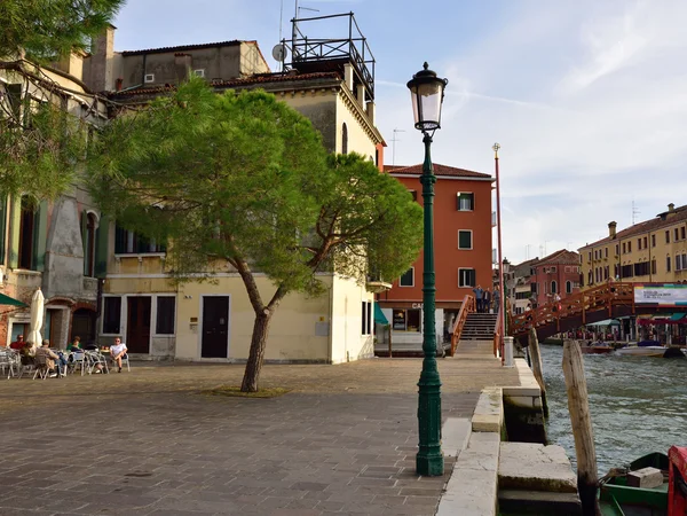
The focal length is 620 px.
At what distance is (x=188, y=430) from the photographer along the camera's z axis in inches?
315

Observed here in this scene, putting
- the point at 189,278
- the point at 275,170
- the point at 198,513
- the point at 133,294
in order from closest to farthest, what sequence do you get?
1. the point at 198,513
2. the point at 275,170
3. the point at 189,278
4. the point at 133,294

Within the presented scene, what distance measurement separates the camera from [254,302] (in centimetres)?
1202

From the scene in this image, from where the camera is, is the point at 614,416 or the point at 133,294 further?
the point at 133,294

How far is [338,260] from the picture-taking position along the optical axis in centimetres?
1370

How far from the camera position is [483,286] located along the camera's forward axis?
116 ft

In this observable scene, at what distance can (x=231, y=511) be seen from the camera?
4648 mm

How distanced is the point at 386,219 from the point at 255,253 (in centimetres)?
292

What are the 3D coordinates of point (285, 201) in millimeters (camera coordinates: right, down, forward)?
(-931, -913, 10062)

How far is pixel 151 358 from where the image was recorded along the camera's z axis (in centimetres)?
2131

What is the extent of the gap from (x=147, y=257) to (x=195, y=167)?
12.2 metres

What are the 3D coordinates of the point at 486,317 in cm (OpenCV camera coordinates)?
(622, 257, 2725)

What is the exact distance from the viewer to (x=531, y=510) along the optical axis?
6.19 meters

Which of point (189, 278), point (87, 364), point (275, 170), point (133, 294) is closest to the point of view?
point (275, 170)

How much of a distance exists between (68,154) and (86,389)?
23.9ft

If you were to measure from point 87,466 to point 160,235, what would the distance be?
603 cm

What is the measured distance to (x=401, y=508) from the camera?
4746 millimetres

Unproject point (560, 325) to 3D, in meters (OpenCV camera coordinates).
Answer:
(10.13, 3.13, 29.19)

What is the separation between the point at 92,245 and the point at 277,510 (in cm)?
1876

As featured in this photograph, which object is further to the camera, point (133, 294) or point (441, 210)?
point (441, 210)

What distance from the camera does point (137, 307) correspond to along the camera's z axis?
21797mm

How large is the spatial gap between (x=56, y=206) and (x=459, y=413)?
15150 mm

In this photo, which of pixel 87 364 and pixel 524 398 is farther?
pixel 87 364
